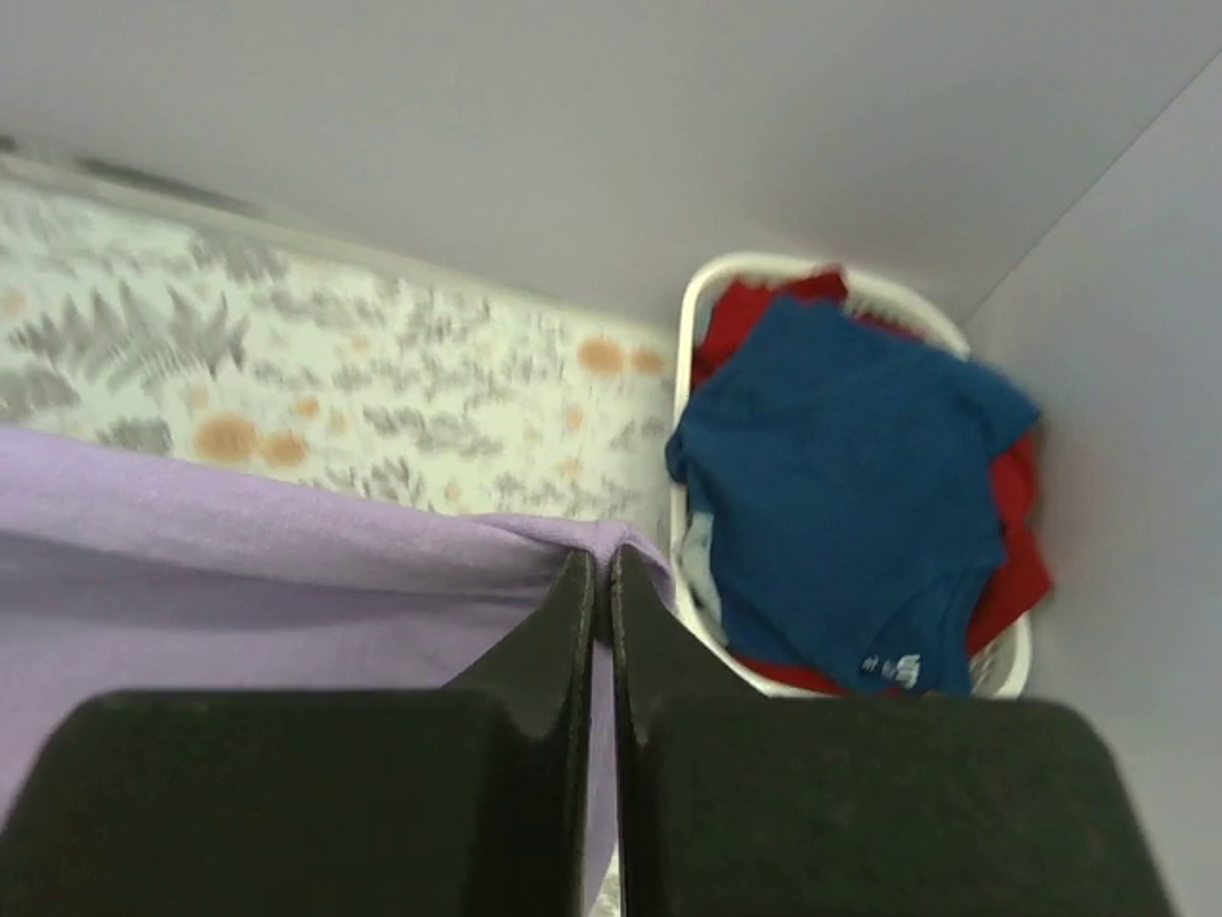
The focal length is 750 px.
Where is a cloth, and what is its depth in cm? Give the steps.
Pixel: (846, 421)
Opposite edges: (667, 453), (1002, 540)
Apparent size = sqrt((1002 - 667)**2 + (540 - 453)**2) = 346 px
Actual size ~ 20.6 cm
Depth = focal length * actual size / apparent size = 750 * 20.6 / 346 = 44.7 cm
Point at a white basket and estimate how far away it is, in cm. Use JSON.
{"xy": [1003, 663], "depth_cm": 47.3}
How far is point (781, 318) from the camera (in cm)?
52.8
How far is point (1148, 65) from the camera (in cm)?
44.4
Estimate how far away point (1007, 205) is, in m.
0.535
